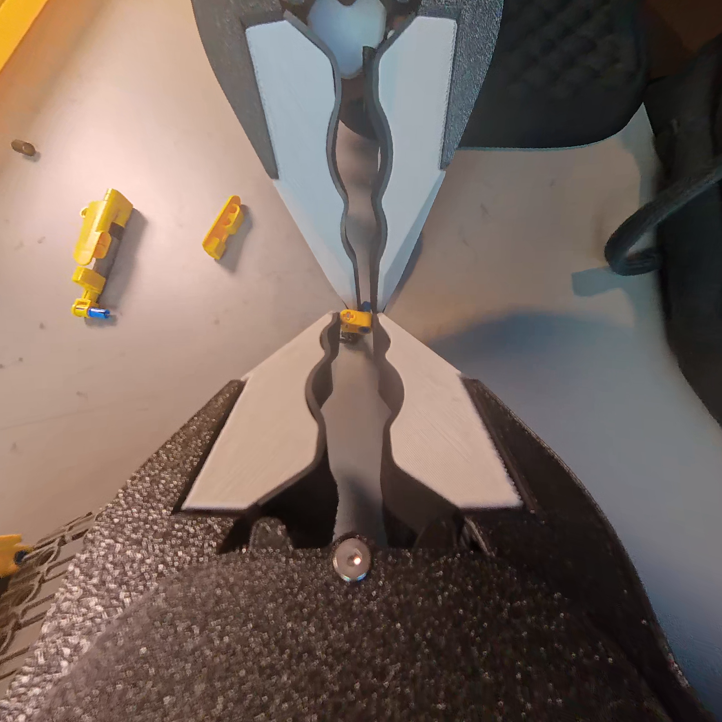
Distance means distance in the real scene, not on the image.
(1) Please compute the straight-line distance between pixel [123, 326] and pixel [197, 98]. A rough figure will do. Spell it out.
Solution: Sixteen centimetres
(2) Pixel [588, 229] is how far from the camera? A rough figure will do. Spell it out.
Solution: Eighteen centimetres
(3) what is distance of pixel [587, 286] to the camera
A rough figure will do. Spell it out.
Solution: Seventeen centimetres
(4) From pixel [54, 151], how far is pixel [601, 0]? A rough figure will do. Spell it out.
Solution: Thirty-four centimetres
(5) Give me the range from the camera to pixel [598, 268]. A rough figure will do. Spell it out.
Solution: Seventeen centimetres
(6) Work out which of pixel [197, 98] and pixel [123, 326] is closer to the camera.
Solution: Pixel [123, 326]
